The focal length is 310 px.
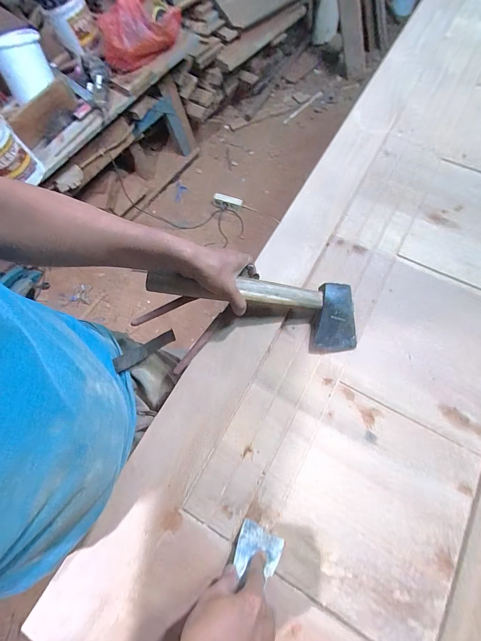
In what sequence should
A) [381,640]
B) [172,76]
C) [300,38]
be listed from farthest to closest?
[300,38] → [172,76] → [381,640]

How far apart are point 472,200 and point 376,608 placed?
2.453 ft

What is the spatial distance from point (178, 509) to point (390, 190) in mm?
728

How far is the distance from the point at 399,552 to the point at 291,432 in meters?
0.20

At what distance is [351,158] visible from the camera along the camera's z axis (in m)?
0.69

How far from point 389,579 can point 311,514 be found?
12.0cm

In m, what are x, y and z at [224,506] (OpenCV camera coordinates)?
(-0.023, 0.268, 0.442)

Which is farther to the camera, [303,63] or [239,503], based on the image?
[303,63]

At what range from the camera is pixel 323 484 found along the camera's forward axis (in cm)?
45.1

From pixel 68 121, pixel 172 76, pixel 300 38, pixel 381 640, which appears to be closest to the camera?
pixel 381 640

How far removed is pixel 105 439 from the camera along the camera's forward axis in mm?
338

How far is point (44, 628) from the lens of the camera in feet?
1.29

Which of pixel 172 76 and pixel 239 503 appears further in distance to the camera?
pixel 172 76

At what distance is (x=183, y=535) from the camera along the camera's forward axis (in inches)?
16.84

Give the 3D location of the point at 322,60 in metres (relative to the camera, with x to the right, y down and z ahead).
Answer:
(0.593, -1.870, 2.220)

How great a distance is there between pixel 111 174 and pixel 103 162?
75mm

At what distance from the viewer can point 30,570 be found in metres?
0.32

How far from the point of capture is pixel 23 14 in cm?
156.3

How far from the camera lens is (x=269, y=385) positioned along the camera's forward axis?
19.93 inches

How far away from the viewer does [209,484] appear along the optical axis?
45.2cm

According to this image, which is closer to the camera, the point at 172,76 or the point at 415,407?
the point at 415,407

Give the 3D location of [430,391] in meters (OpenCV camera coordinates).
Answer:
(0.306, 0.114, 0.496)

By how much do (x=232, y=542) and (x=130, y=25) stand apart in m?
1.72
